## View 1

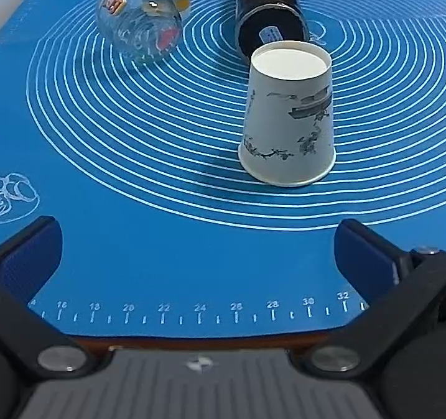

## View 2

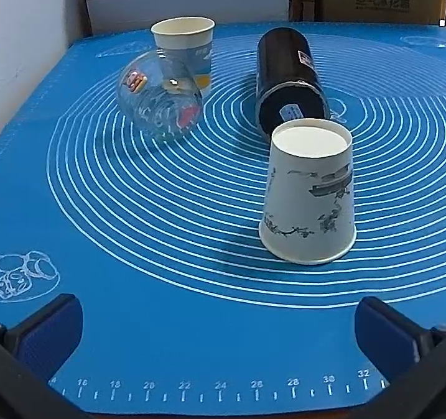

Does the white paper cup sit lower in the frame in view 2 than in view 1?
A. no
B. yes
B
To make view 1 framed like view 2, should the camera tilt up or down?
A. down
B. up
B
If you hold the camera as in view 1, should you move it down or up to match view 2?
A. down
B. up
B
